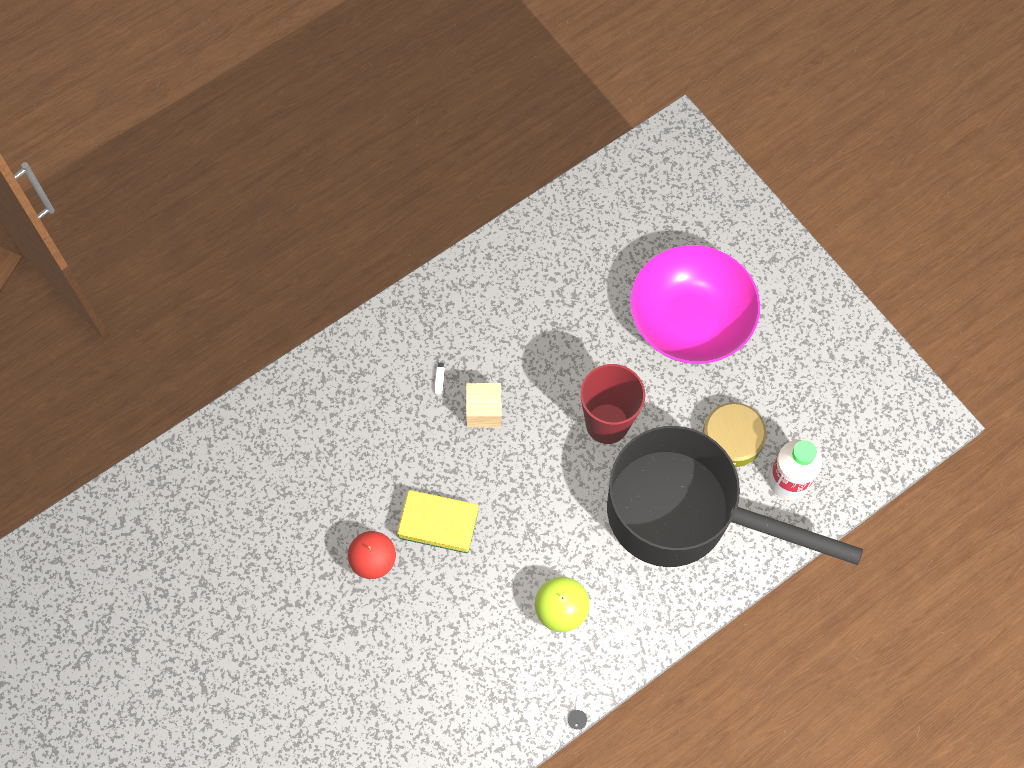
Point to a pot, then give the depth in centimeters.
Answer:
[688, 501], 208.1 centimeters

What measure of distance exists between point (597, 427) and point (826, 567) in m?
1.00

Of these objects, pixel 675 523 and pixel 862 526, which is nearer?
pixel 675 523

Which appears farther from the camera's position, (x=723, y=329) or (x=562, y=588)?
(x=723, y=329)

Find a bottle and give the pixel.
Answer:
[795, 469]

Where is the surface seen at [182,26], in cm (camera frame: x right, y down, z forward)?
(-71.1, -77.1, 330.2)

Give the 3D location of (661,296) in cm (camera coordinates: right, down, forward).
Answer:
(21.4, -12.5, 218.9)

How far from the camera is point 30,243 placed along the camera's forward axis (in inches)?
111.24

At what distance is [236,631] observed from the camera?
201.6 centimetres

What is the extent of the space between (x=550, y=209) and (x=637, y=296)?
200mm

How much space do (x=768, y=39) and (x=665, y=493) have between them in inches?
60.84

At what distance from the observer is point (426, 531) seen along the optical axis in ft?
6.69

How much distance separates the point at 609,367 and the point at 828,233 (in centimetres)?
124.2

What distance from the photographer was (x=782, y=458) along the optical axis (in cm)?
201.4

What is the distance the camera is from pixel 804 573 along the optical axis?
9.413 ft

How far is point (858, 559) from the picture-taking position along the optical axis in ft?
6.33

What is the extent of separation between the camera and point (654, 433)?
2034 mm

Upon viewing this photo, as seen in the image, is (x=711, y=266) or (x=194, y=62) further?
(x=194, y=62)

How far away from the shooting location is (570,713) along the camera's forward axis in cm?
197.7
